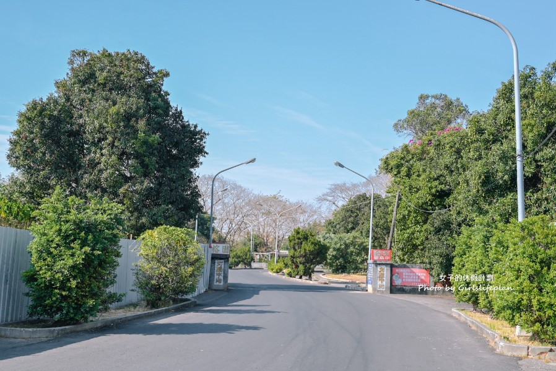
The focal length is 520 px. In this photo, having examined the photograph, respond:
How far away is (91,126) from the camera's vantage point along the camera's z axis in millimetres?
26531

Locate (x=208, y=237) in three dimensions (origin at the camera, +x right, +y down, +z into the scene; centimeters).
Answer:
(-853, 637, 6425)

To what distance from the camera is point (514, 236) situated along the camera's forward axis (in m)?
10.8

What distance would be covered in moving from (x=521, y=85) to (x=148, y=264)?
1680cm

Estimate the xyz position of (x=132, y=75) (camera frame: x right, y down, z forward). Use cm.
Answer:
(-782, -591, 2812)

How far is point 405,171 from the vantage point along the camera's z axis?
114 ft

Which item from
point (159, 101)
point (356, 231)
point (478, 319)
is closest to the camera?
point (478, 319)

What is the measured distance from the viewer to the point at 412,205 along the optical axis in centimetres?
3234

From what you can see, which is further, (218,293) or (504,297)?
(218,293)

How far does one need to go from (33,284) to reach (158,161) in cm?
1836

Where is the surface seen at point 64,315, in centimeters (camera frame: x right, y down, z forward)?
(-461, 280, 1130)

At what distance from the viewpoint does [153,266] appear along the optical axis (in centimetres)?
1686

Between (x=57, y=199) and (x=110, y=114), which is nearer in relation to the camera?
(x=57, y=199)

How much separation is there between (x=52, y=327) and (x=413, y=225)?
2579cm

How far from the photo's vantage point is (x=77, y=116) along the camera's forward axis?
2725 centimetres

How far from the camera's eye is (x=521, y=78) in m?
22.1

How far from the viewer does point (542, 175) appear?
20625 mm

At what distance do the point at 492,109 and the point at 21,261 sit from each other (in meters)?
19.6

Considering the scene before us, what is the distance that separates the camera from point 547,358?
31.6 feet

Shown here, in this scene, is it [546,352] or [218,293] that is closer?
[546,352]

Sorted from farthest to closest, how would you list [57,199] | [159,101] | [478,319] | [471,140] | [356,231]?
1. [356,231]
2. [159,101]
3. [471,140]
4. [478,319]
5. [57,199]

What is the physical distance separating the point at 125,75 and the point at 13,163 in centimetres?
729

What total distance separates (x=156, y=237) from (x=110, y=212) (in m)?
4.84
